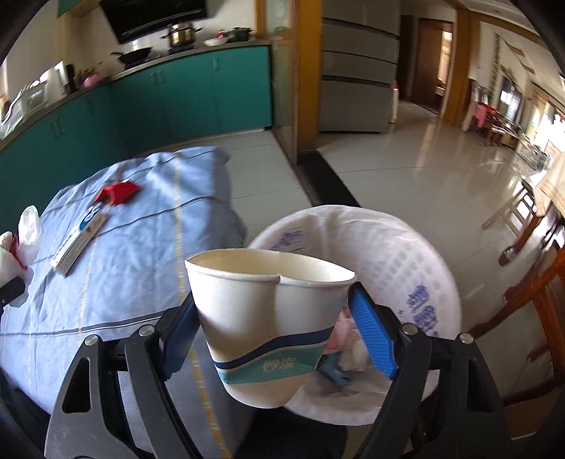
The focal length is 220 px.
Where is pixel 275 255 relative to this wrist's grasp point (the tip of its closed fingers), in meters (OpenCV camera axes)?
(-0.004, -0.018, 0.018)

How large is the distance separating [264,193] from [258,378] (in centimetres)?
106.6

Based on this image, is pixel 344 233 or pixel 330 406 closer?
pixel 330 406

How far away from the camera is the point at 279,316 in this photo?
8.4cm

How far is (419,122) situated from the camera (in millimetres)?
2278

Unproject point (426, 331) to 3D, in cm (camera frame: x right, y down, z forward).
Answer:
(19.6, 13.7, 21.7)

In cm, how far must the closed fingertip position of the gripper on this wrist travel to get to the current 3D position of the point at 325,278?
2.8

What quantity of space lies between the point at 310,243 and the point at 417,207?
1.048 metres

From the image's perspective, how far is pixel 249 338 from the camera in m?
0.084

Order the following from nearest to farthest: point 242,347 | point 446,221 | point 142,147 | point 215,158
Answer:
point 242,347 → point 215,158 → point 446,221 → point 142,147

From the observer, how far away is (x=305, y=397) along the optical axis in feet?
0.473

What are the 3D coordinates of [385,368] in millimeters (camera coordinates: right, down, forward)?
(40, 53, 62)

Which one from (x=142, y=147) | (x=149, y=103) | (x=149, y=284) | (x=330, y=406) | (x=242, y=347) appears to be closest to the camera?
(x=242, y=347)

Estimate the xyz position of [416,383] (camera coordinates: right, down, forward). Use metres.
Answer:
(0.041, 0.047, 0.043)

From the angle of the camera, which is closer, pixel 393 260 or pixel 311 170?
pixel 393 260

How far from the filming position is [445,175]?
1329mm

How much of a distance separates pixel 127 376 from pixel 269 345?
0.178 meters

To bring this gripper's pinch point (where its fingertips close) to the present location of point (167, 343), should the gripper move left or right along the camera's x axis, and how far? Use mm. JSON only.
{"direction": "left", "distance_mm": 42}

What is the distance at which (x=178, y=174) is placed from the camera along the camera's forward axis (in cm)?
36.0

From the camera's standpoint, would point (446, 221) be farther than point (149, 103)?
No

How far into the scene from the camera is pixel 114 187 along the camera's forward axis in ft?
0.982

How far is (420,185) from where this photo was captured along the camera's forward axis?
3.957 ft

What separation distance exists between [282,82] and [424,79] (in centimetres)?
413.9

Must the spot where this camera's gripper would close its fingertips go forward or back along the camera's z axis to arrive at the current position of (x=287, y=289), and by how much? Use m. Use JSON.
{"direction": "back", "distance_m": 0.047}

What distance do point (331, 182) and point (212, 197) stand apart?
967mm

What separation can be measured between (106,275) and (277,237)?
24.1 centimetres

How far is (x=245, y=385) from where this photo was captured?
0.095m
